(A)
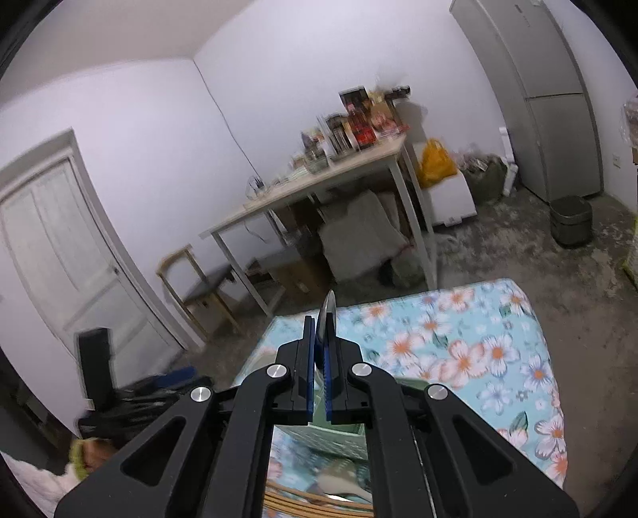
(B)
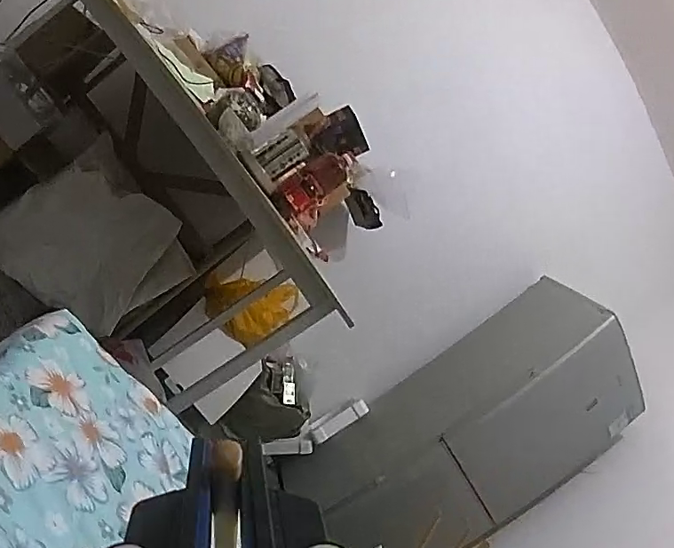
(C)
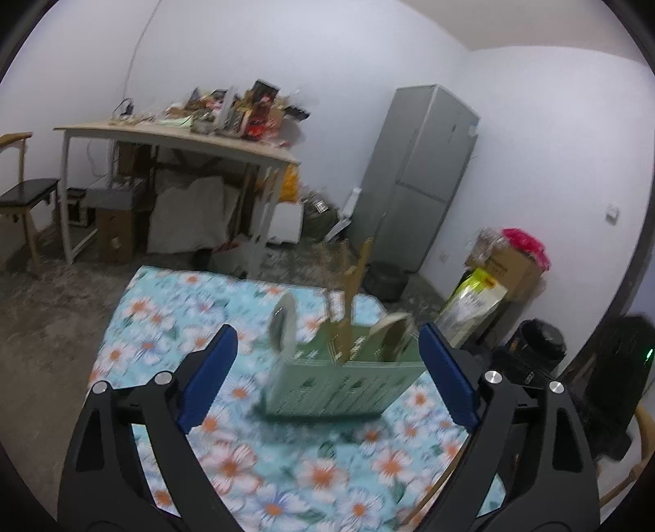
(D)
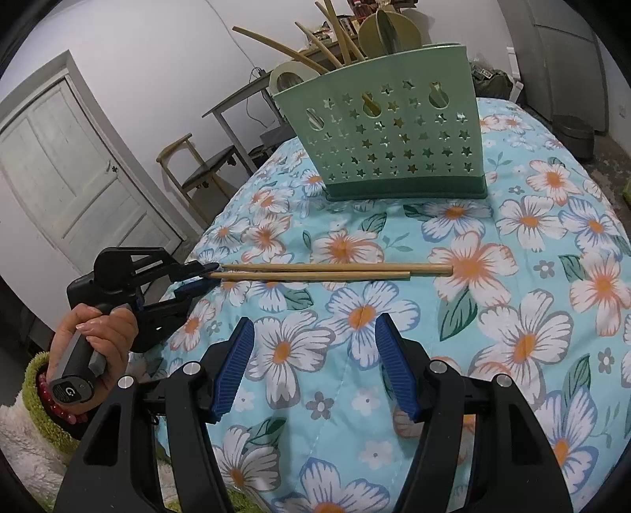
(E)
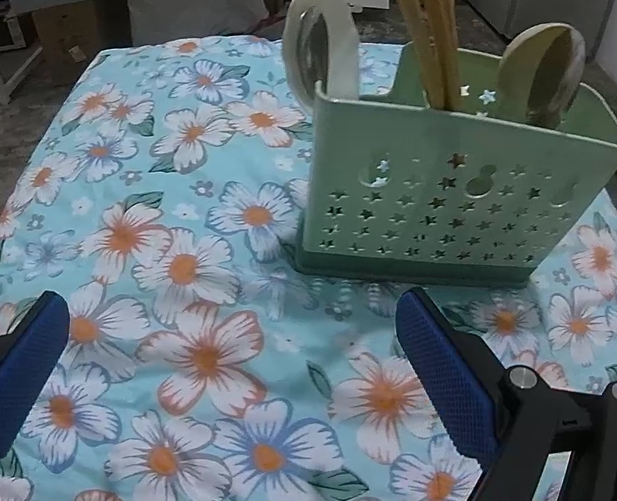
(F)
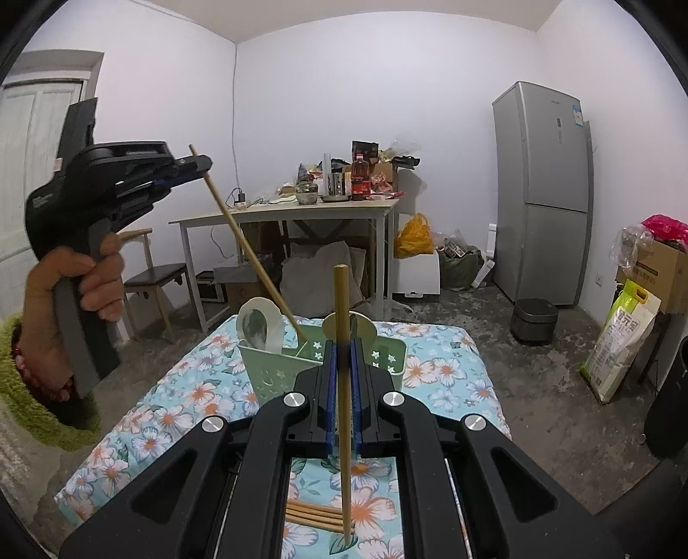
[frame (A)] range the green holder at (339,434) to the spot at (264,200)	1.17 m
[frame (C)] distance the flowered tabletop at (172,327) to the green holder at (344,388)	0.27 m
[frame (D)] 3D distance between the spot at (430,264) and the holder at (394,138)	0.12 m
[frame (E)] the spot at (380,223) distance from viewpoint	0.23 m
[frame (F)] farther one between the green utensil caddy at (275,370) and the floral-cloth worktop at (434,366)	The floral-cloth worktop
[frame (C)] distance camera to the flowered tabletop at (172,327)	0.32 m
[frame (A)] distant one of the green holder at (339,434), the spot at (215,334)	The spot at (215,334)
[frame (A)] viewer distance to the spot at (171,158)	1.72 m
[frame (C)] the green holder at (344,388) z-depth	0.26 m
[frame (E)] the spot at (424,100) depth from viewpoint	0.21 m
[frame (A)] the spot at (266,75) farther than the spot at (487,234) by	0.58 m
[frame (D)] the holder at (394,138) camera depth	0.19 m
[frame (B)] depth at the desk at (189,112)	1.00 m
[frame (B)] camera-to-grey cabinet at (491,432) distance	2.05 m
